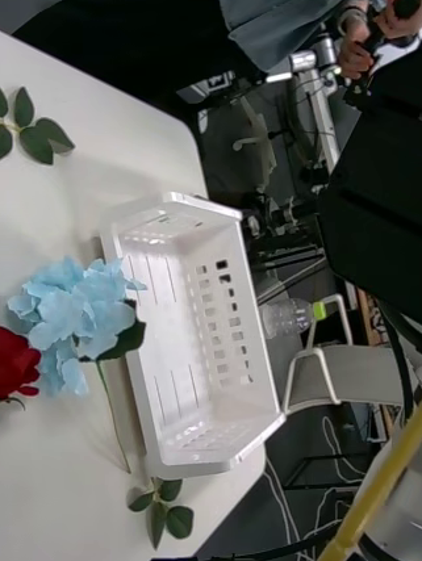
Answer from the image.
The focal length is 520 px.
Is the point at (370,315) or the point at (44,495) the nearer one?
The point at (44,495)
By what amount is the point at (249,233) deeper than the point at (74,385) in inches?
Around 28.0 inches
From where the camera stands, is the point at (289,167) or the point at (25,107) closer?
The point at (25,107)
